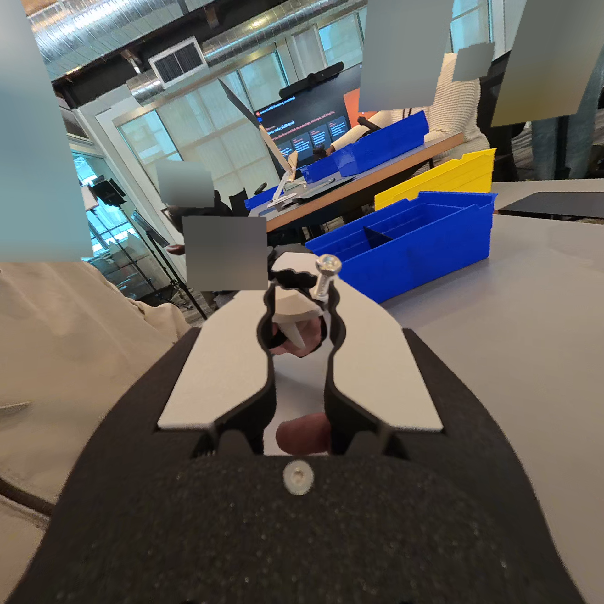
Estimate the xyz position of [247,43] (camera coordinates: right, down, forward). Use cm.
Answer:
(-76.1, -358.6, 351.2)

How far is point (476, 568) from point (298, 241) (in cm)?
101.1

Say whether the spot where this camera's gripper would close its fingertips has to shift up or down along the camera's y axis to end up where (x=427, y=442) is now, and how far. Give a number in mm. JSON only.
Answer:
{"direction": "down", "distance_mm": 42}

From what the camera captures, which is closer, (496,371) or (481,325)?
(496,371)

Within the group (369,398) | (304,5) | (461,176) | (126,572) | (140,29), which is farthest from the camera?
(304,5)

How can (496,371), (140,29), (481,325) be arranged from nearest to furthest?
(496,371) < (481,325) < (140,29)

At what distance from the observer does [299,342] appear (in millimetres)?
201

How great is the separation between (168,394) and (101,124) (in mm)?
5278

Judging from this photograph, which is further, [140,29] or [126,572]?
[140,29]

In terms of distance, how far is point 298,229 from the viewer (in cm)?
100.3

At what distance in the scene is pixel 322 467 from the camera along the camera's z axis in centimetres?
5.1

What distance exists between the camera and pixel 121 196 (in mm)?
3008

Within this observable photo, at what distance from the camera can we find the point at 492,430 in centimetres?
6.1

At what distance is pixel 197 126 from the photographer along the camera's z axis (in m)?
4.22

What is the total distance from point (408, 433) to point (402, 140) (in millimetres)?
1058

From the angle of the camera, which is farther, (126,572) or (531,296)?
(531,296)

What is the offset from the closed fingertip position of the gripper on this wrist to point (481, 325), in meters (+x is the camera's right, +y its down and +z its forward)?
(0.223, 0.038, 0.170)

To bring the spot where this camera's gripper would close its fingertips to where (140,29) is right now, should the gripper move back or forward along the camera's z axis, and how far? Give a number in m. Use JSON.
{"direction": "forward", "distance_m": 2.308}

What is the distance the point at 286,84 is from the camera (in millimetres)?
4127

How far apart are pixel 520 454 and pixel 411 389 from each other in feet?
0.67

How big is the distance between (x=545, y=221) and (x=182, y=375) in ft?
2.06

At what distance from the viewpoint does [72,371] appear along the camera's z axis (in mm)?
232

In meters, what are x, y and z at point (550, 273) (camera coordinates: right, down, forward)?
(0.336, -0.039, 0.343)

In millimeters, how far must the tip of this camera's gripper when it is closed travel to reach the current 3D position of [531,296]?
343

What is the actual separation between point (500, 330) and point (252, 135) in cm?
511.0

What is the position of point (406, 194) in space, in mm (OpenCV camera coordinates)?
(257, -264, 621)

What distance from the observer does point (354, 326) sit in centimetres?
9.5
